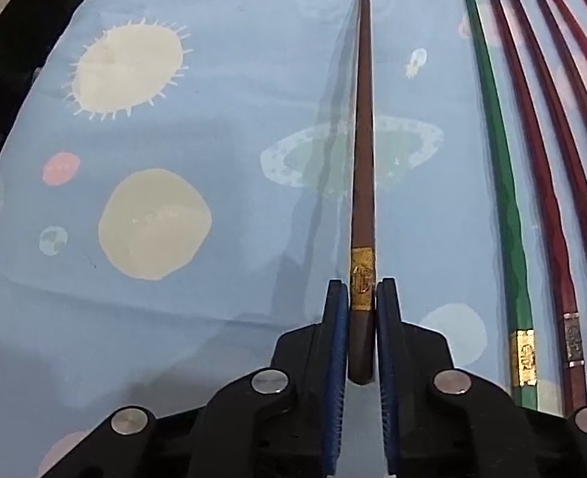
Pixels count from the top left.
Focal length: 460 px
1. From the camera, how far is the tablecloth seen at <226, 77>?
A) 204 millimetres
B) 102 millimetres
A) 204 millimetres
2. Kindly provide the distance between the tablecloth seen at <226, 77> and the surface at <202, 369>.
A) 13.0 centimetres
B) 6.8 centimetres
A) 13.0 centimetres
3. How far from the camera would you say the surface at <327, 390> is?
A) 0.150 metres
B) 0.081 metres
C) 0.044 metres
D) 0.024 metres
B) 0.081 metres
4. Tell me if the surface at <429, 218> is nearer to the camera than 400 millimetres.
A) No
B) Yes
B) Yes
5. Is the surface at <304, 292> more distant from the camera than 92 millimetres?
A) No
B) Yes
B) Yes
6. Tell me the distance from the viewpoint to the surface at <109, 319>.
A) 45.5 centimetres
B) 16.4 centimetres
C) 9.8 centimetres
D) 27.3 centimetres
B) 16.4 centimetres
